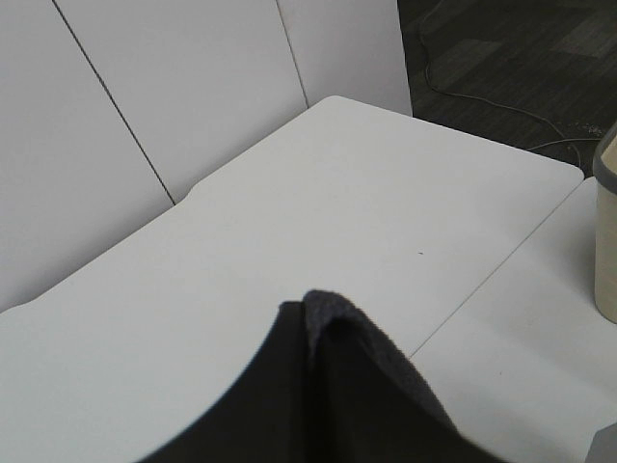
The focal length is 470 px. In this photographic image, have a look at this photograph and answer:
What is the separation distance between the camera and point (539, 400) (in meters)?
0.493

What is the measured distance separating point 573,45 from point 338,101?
193.3 centimetres

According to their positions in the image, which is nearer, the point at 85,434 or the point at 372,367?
the point at 372,367

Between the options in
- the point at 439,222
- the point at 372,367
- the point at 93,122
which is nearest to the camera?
the point at 372,367

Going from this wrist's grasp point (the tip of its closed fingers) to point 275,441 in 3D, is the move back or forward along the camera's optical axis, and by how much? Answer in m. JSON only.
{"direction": "back", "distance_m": 0.058}

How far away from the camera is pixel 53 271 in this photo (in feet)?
2.971

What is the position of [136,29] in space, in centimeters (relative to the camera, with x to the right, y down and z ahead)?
(-30.3, -32.3, 85.5)

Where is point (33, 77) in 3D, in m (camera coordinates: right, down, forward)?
(-0.442, -0.215, 0.776)

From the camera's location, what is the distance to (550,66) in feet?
7.725

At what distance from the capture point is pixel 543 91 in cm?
221.5

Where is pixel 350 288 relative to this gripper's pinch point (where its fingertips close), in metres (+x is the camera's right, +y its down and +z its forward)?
(0.062, 0.079, 0.550)

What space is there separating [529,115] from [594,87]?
32.0cm

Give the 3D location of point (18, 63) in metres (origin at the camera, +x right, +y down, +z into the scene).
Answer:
(-0.454, -0.232, 0.757)

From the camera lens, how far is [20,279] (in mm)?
872

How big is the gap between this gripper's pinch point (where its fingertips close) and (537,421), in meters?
0.461

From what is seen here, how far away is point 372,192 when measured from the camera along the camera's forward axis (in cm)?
81.7

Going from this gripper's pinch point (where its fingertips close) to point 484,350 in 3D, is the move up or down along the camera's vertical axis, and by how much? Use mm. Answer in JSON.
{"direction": "down", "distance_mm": 129}

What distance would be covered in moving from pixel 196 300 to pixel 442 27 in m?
2.818

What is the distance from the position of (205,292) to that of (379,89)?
85.2cm

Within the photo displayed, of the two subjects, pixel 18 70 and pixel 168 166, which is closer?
pixel 18 70

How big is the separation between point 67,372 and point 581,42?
105.68 inches

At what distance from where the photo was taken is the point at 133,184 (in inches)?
37.32

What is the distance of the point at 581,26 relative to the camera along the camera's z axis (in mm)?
2553

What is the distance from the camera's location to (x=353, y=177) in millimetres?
863

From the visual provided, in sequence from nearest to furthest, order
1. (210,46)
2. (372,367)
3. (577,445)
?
(372,367)
(577,445)
(210,46)

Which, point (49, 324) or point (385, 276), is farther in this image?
point (49, 324)

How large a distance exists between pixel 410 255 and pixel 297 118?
52.2 centimetres
